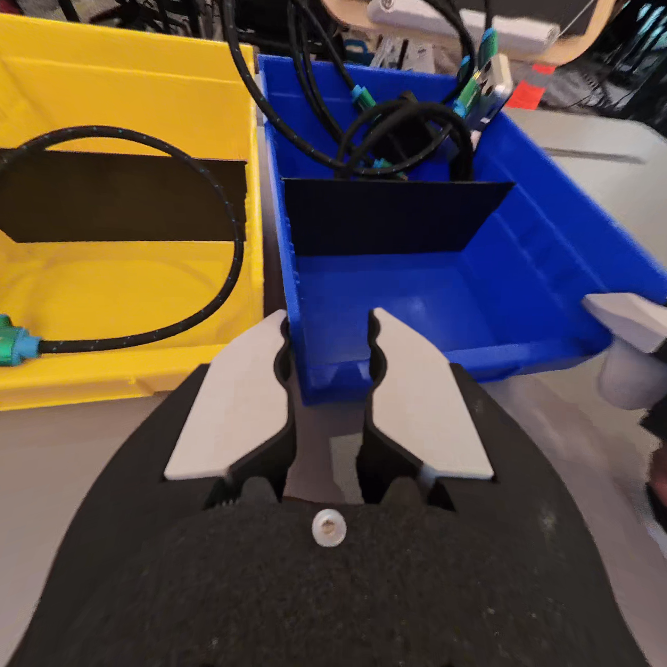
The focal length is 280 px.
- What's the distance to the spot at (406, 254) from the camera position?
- About 28.8 cm from the camera.
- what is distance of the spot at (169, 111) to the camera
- The camera is 27.6 cm from the spot at (169, 111).
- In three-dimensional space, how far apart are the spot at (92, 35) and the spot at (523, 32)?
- The distance is about 41.7 cm.
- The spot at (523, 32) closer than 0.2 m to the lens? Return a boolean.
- False
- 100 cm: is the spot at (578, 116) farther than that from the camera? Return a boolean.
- False
